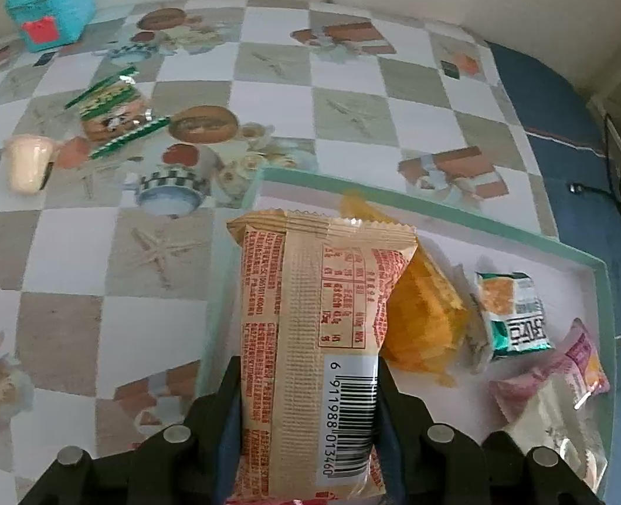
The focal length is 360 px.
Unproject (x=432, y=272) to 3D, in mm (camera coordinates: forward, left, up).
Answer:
(175, -62, -10)

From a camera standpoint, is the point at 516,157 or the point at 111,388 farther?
the point at 516,157

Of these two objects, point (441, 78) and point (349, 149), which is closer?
point (349, 149)

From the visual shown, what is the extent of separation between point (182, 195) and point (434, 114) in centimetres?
22.5

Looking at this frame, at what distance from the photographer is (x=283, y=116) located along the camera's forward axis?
10.41 inches

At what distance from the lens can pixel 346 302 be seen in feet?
0.323

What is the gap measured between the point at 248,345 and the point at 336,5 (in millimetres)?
384

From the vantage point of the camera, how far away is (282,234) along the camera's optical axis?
0.355 feet

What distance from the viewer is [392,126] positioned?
278mm

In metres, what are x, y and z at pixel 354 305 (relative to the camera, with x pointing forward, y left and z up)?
(0.098, -0.012, -0.015)

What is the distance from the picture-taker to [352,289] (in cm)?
10.0

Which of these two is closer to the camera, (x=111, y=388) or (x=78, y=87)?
(x=111, y=388)

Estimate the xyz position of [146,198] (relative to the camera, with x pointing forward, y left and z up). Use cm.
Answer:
(22.1, 10.9, 3.7)

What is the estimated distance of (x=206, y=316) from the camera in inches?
7.84

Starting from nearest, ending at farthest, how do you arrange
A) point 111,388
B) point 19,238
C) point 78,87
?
point 111,388 < point 19,238 < point 78,87

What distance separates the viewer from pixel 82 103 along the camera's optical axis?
21.6 cm

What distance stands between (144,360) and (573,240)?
0.363m

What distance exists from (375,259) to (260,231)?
3.6cm

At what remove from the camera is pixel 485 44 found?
356 millimetres

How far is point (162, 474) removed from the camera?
2.34 inches

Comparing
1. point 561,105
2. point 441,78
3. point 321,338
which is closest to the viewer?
point 321,338

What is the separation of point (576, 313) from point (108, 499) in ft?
1.058

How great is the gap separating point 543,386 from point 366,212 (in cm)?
13.7
